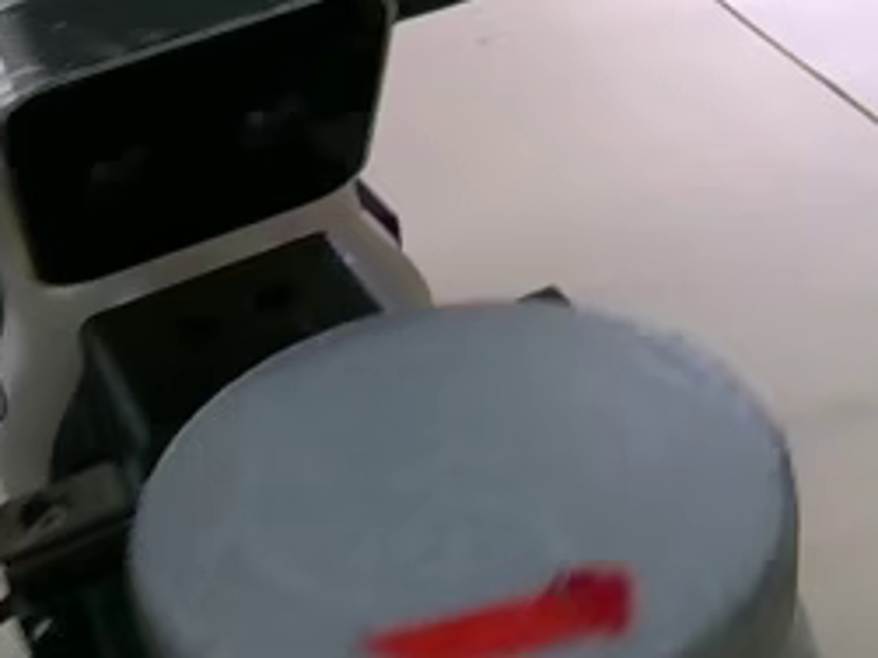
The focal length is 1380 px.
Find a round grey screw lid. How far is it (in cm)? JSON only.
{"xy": [365, 526], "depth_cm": 9.2}
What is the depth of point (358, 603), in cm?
8.7
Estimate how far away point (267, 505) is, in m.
0.10
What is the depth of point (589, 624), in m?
0.08
